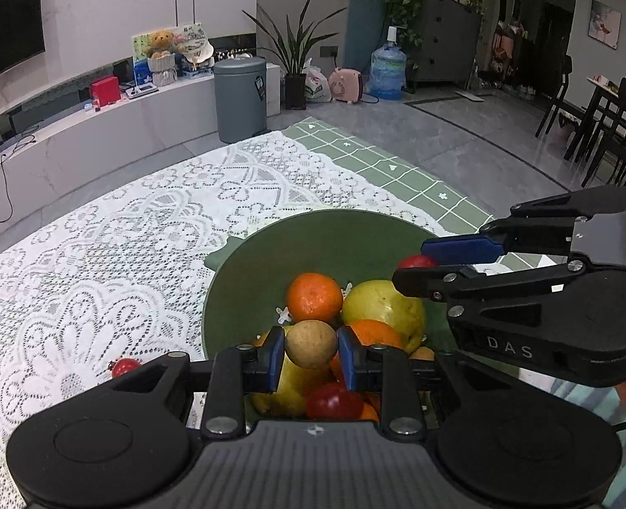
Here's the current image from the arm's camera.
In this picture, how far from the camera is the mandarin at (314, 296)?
I'd estimate 9.6 inches.

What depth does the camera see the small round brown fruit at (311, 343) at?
I'd estimate 5.6 inches.

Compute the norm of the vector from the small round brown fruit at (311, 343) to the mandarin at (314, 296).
Around 4.0 inches, point to point.

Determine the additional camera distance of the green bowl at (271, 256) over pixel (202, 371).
Close to 6.0 inches.

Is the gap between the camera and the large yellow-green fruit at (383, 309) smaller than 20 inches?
yes

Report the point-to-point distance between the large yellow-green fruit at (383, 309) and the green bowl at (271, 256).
That's roughly 3.7 inches.

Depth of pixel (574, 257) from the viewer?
3.8 inches, roughly.

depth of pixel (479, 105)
It's about 95.9 inches away.

